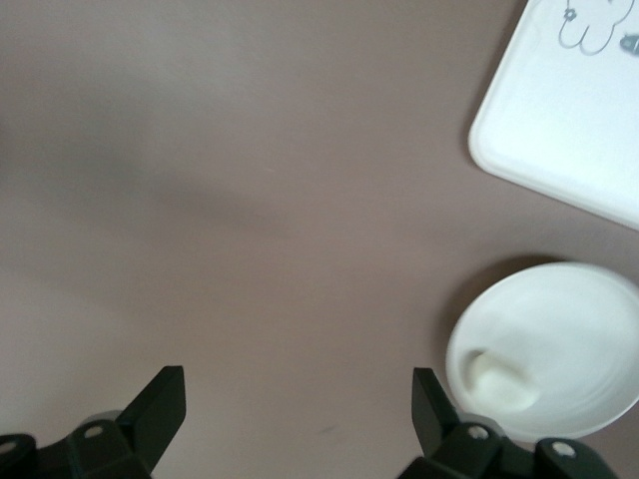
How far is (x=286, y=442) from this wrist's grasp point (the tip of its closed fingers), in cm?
37.3

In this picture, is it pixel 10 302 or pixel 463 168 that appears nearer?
pixel 463 168

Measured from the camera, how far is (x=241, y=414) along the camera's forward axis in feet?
1.58

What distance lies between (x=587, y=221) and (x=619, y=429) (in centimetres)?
24.6

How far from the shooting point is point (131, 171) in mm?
415

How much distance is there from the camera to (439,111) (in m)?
0.36

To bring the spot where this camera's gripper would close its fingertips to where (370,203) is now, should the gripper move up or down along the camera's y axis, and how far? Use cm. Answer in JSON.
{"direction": "up", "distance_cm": 10.4}

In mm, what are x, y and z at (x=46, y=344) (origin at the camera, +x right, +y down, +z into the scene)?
(-351, 128, 487)

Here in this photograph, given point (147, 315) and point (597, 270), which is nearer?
point (597, 270)

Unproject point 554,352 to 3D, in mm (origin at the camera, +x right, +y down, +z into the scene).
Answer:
(248, 117, 411)

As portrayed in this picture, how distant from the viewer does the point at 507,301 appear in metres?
0.40

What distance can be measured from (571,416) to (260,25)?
0.52 metres

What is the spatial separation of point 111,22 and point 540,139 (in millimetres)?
429

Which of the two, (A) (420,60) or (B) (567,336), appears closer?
(A) (420,60)

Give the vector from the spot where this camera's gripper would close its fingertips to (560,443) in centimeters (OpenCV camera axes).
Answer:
(7.0, -1.2, -6.8)

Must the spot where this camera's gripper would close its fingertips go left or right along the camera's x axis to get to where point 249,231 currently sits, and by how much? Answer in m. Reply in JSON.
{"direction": "left", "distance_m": 0.069}

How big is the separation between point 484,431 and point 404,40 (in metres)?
0.35

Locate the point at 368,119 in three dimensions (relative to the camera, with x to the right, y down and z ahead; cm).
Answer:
(4.5, -12.1, 37.4)

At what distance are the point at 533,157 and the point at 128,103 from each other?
1.331 feet

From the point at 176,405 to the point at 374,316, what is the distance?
30.5 cm

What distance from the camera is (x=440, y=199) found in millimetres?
387

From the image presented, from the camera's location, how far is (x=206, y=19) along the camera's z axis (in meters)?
0.37

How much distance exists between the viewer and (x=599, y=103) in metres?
0.34

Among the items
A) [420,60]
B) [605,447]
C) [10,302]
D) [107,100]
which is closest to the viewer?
[420,60]

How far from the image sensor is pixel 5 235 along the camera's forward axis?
1.485 feet

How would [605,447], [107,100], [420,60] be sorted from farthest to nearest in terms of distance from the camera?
1. [605,447]
2. [107,100]
3. [420,60]

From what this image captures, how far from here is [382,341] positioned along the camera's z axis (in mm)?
434
